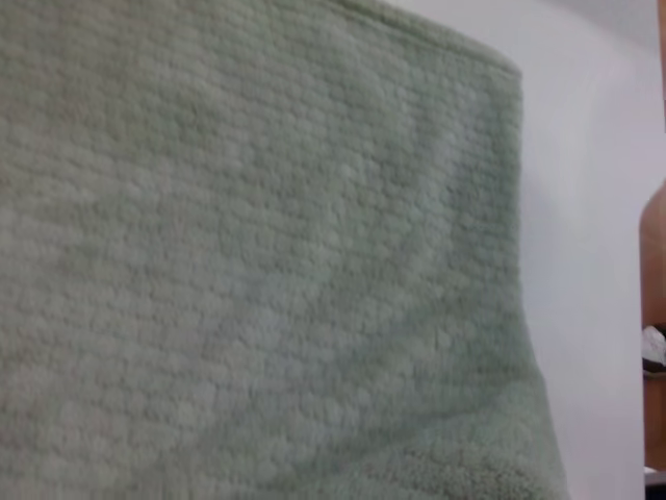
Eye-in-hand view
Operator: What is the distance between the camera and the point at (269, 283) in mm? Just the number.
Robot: 263
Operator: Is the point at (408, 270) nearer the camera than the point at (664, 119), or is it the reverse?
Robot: point at (408, 270)
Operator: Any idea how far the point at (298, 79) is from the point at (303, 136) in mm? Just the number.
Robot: 33
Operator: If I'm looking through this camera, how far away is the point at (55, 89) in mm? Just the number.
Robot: 263
